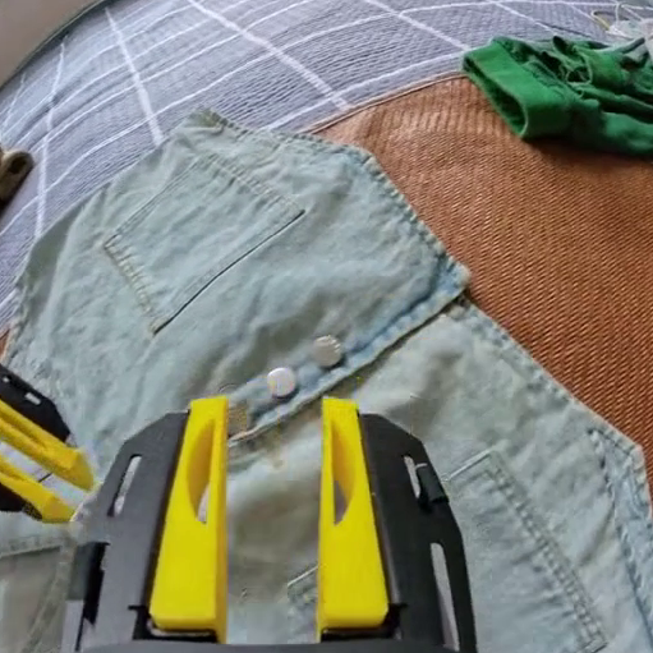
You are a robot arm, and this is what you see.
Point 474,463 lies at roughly 214 millimeters from the camera.
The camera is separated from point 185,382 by 268 millimeters.
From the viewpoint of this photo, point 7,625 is 202 millimeters away.
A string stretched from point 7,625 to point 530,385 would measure 589 millimeters.
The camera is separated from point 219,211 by 344 millimeters.
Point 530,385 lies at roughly 229 millimeters from the camera.
